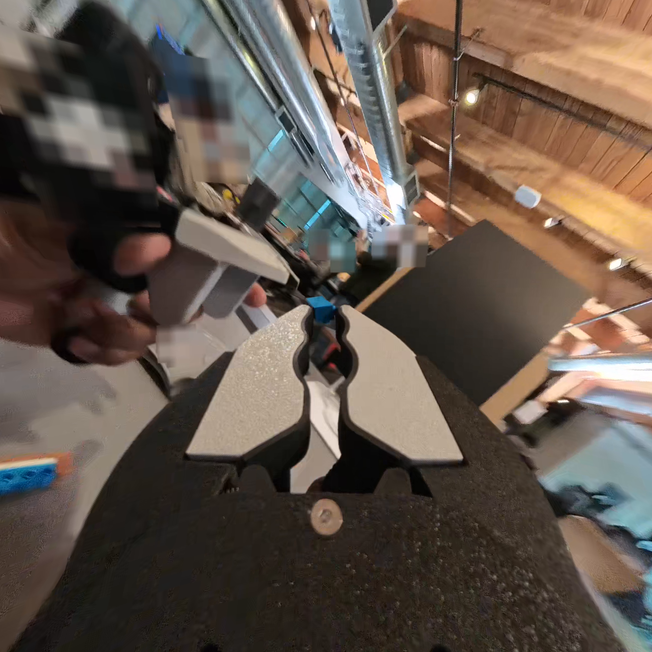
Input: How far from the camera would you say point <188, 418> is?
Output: 0.07 meters
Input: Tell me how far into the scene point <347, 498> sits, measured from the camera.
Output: 0.05 meters
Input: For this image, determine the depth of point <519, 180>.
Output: 3.03 meters
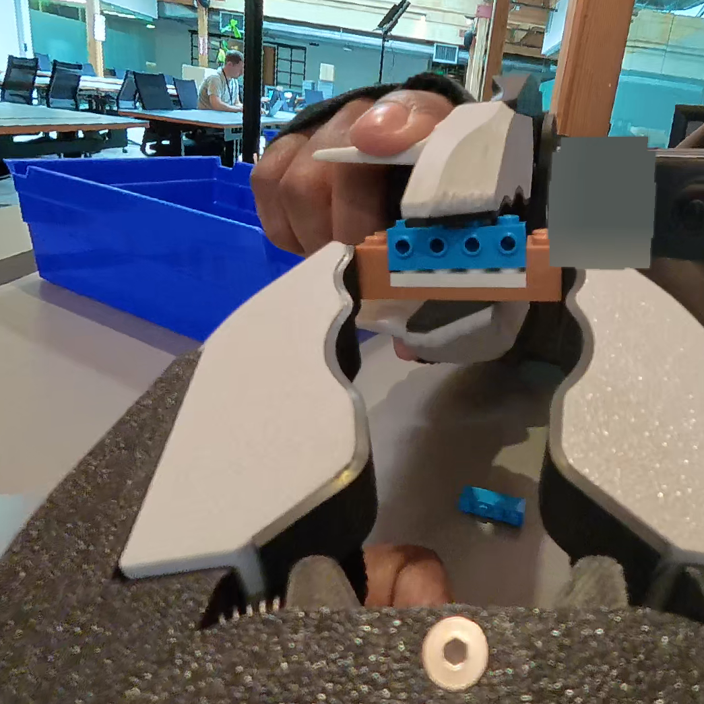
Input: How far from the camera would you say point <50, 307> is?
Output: 0.49 meters
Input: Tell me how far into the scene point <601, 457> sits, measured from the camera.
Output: 0.07 meters
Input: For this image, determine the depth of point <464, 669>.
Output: 0.06 meters
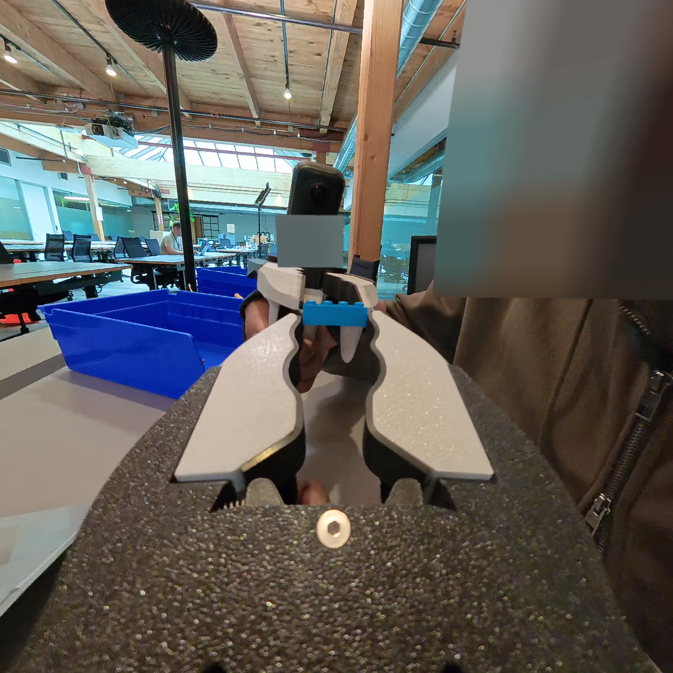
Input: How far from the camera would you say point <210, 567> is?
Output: 0.05 meters
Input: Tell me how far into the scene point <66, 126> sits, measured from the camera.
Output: 4.81 meters
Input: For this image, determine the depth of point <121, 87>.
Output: 4.84 meters
